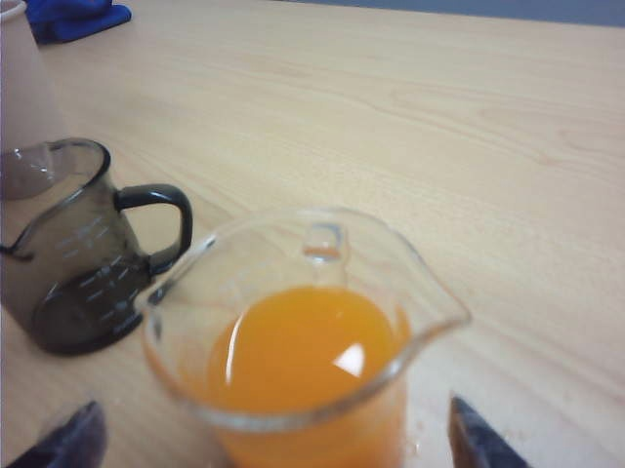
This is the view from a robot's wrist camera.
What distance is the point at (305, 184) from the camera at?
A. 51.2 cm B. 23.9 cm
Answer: B.
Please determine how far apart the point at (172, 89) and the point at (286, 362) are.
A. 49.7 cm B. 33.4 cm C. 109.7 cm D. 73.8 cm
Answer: B.
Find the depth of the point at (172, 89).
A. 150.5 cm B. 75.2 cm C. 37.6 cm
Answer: C.
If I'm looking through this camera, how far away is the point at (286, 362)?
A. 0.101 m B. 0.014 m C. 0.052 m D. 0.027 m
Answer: A.
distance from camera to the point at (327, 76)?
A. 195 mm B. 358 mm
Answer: B.
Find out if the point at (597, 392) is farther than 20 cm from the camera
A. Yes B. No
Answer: B.
